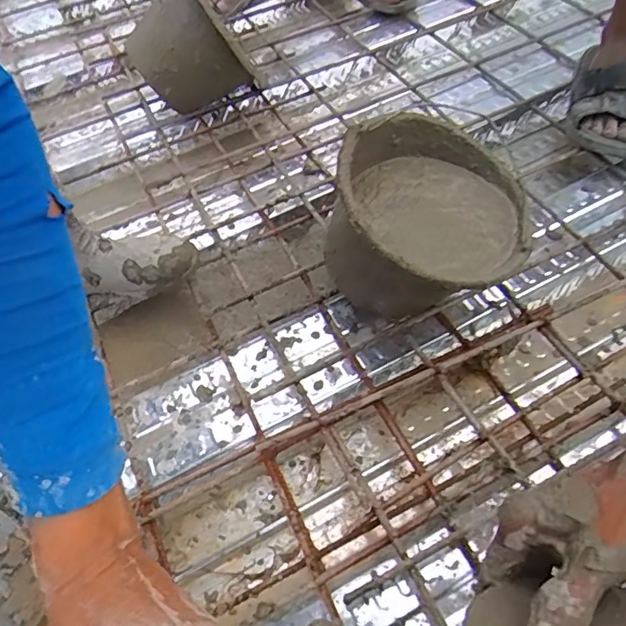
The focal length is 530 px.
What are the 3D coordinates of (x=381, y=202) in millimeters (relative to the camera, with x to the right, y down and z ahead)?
(85, -137, 649)

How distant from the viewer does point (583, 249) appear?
74.6 centimetres

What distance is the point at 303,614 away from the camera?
541 mm

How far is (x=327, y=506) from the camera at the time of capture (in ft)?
2.09

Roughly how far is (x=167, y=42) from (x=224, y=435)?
0.65 m

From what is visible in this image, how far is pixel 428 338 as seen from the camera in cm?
70.5

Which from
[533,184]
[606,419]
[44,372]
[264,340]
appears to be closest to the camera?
[44,372]

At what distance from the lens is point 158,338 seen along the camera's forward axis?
2.564ft

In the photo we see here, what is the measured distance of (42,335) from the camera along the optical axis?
0.26 m

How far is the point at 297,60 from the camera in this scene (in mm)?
1128

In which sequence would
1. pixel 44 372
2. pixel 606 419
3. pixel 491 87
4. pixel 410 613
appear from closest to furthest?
1. pixel 44 372
2. pixel 410 613
3. pixel 606 419
4. pixel 491 87

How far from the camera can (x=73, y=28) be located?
1390mm

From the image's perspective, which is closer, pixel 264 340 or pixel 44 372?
pixel 44 372

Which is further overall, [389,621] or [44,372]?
[389,621]

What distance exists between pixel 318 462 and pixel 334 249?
273 millimetres

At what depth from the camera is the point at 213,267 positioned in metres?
0.83

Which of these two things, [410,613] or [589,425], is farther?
[589,425]

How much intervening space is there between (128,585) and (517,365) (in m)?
0.60

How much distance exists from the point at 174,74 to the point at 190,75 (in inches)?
1.01

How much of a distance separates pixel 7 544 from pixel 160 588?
36.4cm

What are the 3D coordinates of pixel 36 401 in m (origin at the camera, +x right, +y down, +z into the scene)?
(-0.136, 0.043, 0.259)

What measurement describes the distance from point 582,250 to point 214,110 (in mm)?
709

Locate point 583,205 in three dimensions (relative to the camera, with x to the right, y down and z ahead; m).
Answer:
(0.419, -0.166, 0.813)
